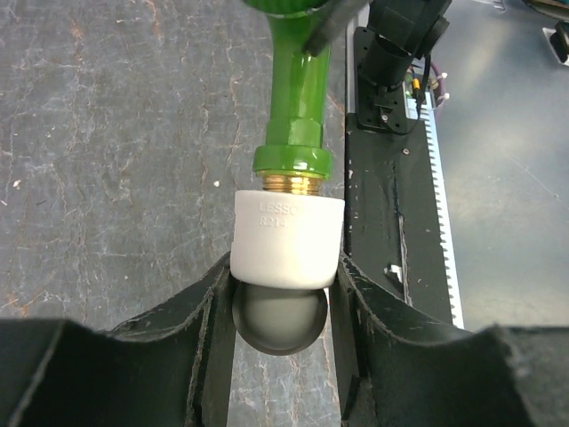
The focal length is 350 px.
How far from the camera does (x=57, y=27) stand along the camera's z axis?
0.452 meters

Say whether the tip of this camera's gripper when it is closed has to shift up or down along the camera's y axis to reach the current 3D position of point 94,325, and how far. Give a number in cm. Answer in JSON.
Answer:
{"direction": "down", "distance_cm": 8.2}

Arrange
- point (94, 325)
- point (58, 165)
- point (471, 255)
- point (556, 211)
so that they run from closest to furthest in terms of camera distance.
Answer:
point (94, 325), point (58, 165), point (471, 255), point (556, 211)

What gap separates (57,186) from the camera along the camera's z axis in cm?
36.2

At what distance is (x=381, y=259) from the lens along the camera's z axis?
1.275ft

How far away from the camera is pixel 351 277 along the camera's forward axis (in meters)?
0.109

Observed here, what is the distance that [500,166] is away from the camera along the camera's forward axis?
479 mm

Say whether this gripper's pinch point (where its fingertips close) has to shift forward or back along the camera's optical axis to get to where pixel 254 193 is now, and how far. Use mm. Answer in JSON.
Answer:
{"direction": "back", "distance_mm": 45}

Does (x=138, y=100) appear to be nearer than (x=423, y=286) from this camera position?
No

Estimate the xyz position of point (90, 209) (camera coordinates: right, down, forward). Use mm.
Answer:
(-206, -5, 358)

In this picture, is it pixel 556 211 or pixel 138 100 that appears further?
pixel 556 211

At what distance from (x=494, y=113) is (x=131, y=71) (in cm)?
52.0

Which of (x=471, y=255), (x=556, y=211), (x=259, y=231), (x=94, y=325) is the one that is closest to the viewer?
(x=259, y=231)

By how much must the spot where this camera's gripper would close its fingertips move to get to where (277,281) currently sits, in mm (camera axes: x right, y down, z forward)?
(-2, 2, -42)

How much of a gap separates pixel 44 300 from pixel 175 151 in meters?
0.198

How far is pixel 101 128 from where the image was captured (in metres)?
0.400

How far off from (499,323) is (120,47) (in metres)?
0.573

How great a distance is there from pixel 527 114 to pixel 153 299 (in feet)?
1.933

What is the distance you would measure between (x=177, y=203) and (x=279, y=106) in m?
0.295

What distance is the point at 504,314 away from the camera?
1.266 ft

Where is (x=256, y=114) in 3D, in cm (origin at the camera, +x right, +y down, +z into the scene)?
(-4.3, -12.9, 44.8)

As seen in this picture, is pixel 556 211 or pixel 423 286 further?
pixel 556 211

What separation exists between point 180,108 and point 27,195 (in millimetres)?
191

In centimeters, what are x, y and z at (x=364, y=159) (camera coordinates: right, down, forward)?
(9.6, -7.0, 44.4)

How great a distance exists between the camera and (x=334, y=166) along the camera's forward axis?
17.09 inches

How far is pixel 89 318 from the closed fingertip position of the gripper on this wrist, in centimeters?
25.7

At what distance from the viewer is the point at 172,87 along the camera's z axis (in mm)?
442
